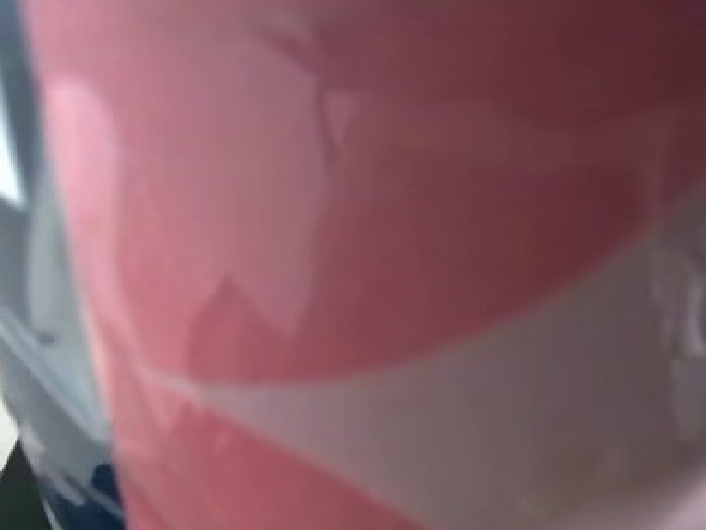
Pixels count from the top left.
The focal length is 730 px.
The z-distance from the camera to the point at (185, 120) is 0.054 metres.
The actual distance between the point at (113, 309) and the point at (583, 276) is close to 0.033 metres.
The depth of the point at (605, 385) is 0.052 metres.
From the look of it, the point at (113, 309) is 0.049 metres from the camera.
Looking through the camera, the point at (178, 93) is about 0.055 metres away.
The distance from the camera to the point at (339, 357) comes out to 0.045 metres.
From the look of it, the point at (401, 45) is 0.054 metres from the camera.
